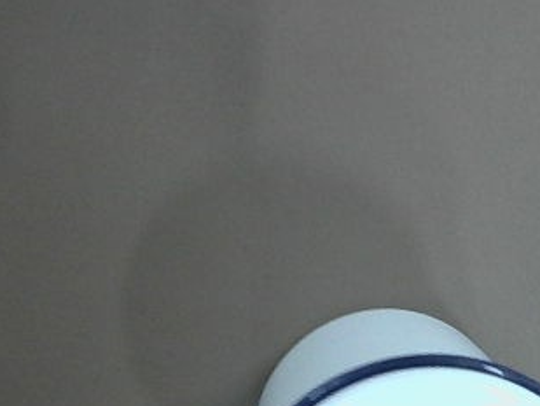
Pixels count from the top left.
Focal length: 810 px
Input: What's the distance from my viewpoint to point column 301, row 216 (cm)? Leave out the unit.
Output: 31.0
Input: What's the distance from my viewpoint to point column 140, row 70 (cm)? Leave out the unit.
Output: 30.8
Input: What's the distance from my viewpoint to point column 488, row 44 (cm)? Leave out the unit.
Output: 30.5
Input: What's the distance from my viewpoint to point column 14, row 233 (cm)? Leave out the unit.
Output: 31.2
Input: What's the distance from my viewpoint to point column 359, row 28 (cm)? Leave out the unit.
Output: 30.5
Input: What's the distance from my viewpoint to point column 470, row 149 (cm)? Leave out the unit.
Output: 30.8
